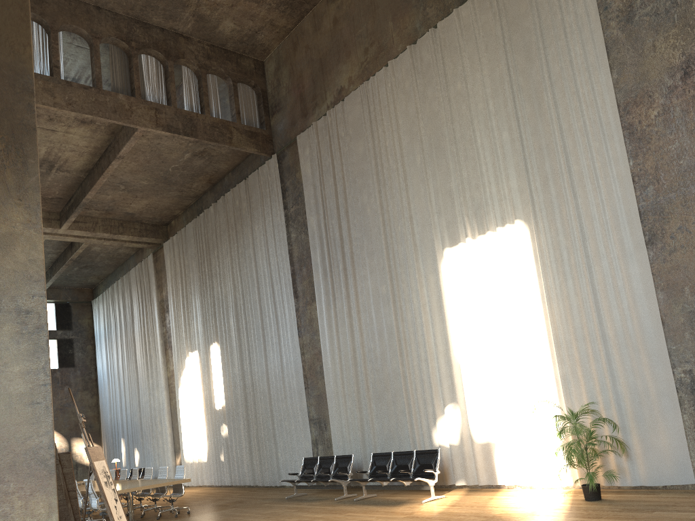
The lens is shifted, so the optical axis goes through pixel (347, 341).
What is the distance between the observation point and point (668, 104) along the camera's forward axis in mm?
8234

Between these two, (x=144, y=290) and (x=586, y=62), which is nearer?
(x=586, y=62)

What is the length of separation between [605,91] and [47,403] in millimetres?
8468

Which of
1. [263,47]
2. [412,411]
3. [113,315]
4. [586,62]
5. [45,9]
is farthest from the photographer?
[113,315]

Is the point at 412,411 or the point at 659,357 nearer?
the point at 659,357

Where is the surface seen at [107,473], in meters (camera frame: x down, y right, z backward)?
(1.28, -2.32, -5.76)

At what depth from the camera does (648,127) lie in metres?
8.45

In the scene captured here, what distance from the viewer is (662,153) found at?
27.3 ft

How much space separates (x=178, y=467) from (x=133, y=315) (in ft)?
41.7

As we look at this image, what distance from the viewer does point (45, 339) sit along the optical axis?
526 cm

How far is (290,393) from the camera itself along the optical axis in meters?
15.2

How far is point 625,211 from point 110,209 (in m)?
16.3

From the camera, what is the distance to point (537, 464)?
31.6ft

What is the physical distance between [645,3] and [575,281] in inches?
158

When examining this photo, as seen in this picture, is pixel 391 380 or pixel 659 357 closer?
pixel 659 357

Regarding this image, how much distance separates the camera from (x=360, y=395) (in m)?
13.2

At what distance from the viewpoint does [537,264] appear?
9692mm

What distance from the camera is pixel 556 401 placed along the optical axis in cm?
945

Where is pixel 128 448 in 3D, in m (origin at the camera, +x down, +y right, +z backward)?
(4.42, -8.98, -24.47)

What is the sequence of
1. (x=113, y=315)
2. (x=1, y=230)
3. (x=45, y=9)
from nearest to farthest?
(x=1, y=230)
(x=45, y=9)
(x=113, y=315)

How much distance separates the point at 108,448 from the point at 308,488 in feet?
54.9

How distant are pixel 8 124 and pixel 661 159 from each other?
8019mm

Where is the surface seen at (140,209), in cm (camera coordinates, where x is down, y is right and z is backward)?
(-440, -690, -1990)
